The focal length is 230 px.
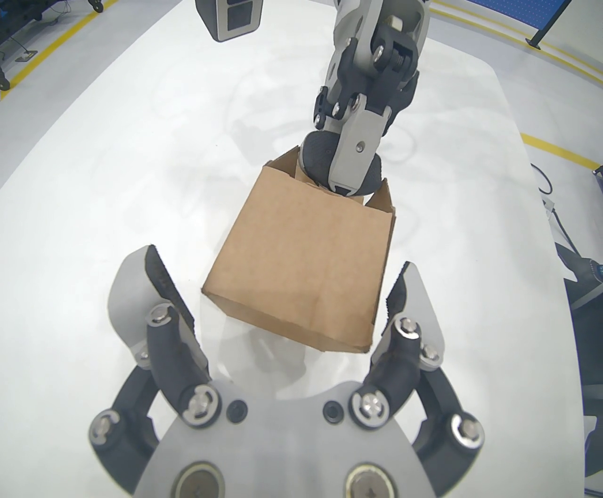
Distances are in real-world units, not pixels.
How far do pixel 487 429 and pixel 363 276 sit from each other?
0.580 ft

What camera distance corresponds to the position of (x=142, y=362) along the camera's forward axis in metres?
0.073

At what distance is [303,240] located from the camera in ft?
0.386

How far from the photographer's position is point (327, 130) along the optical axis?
149 millimetres

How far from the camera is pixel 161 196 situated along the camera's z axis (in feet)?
0.675

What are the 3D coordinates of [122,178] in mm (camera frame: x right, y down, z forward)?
(-158, -70, 208)

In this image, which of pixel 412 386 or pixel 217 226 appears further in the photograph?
pixel 217 226

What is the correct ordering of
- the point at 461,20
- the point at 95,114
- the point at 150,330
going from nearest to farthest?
the point at 150,330 → the point at 95,114 → the point at 461,20

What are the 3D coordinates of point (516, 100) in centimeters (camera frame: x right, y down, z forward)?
(162.0, -108.1, 143.9)

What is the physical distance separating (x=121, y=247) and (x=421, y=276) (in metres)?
0.264

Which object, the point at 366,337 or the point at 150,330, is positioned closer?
the point at 150,330

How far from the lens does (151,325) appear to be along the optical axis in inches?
2.79

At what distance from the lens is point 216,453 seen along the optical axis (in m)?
0.049

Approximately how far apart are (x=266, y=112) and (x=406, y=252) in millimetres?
224

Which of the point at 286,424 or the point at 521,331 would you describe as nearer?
the point at 286,424

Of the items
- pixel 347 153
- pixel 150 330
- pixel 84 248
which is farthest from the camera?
pixel 84 248

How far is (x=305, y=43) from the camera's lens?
33.6cm

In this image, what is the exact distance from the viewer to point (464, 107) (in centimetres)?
32.7

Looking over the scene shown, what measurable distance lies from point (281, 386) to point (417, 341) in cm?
11.3

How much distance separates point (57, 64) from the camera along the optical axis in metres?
1.184

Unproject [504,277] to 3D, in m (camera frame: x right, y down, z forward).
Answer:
(0.220, 0.025, 0.217)

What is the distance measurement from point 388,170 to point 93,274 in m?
0.301

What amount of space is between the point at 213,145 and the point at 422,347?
0.251 metres
